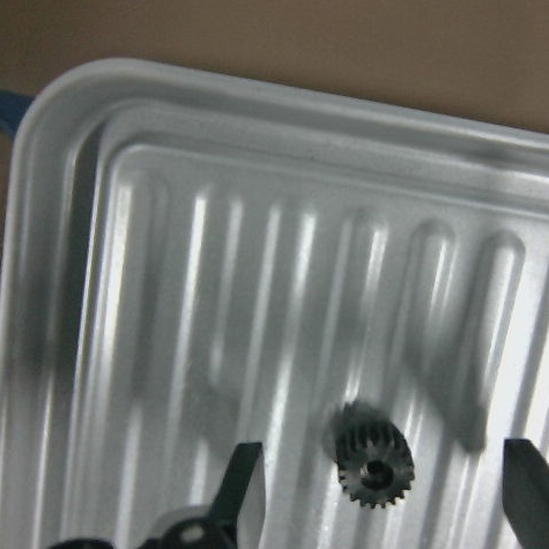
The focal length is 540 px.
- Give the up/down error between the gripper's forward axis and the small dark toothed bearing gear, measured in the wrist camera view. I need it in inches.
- Up by 0.3 inches
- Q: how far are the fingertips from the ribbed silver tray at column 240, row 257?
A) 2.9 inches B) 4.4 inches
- A
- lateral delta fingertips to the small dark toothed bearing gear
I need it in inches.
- Left by 0.1 inches
